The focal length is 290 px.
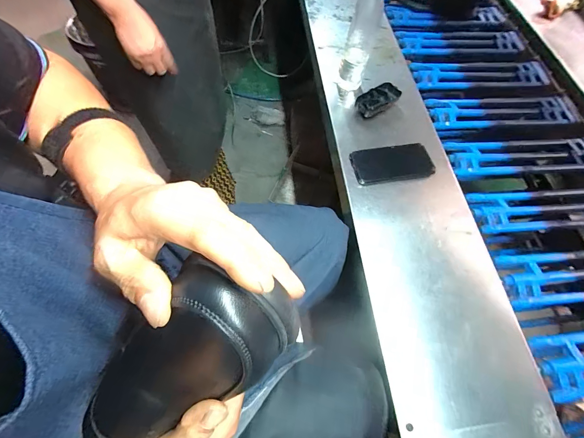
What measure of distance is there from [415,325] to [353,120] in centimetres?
45.1

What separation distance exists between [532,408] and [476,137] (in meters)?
0.60

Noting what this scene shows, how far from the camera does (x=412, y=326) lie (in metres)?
0.45

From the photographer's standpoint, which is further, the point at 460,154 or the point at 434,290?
the point at 460,154

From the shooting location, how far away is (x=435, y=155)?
0.61 metres

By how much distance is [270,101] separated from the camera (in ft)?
6.08

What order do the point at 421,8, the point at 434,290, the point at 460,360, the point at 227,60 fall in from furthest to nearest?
1. the point at 227,60
2. the point at 421,8
3. the point at 434,290
4. the point at 460,360

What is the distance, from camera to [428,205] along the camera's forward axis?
0.56m

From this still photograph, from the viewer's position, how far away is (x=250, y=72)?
1.91 meters

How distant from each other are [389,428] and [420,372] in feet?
0.28

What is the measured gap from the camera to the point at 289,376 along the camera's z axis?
37.4 cm

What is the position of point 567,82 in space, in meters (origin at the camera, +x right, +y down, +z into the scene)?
(0.828, -0.409, 0.863)

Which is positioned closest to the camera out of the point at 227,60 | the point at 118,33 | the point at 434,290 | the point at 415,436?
the point at 415,436

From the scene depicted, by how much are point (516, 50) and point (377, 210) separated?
872 millimetres

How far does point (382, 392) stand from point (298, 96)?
1.83m

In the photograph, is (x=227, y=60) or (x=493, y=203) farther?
(x=227, y=60)

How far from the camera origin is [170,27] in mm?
682

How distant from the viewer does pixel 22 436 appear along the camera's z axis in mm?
182

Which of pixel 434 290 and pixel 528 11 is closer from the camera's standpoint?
pixel 434 290

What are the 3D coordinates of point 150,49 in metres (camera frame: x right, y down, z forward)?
(-0.295, -0.354, 0.599)

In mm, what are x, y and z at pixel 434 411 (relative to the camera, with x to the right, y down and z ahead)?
(200, 270, 401)

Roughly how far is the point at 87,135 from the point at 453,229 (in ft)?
1.89

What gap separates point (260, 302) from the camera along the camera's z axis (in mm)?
153
